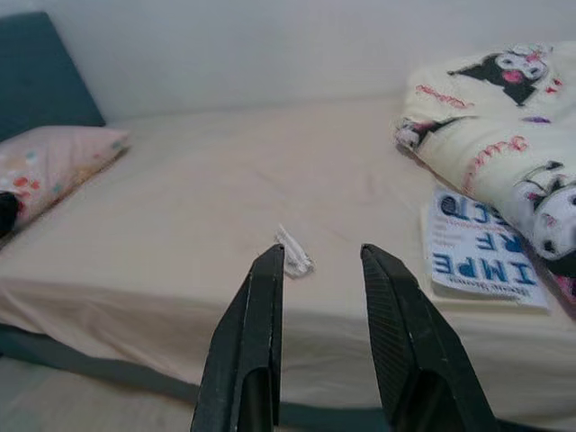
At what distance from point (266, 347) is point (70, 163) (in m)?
1.21

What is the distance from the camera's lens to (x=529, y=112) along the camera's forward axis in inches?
31.16

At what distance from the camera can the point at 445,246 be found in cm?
54.8

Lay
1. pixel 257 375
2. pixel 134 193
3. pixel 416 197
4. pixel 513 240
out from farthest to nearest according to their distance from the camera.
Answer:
pixel 134 193 > pixel 416 197 > pixel 513 240 > pixel 257 375

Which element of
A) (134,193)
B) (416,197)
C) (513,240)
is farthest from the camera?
(134,193)

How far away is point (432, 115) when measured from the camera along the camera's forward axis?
84.9 centimetres

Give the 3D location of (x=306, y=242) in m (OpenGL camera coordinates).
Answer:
(0.037, -0.057, -0.685)

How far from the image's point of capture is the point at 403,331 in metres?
0.08

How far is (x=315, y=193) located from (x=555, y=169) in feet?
1.44

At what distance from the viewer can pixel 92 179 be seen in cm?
113.5

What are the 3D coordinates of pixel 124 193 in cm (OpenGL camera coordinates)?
(-44.1, 5.1, -100.3)

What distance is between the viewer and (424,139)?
2.453 feet

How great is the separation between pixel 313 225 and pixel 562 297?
0.40 metres

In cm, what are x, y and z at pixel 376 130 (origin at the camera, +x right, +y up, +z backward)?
(23.9, 21.5, -97.6)

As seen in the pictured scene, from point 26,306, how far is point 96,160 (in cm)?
48.9

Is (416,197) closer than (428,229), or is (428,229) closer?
(428,229)

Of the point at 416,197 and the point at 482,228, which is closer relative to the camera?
the point at 482,228

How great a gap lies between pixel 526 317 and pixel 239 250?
0.47m

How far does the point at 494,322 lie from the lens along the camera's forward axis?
1.524ft

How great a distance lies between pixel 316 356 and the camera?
583mm

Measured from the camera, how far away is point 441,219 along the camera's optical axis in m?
0.58

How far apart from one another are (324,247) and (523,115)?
0.53 m
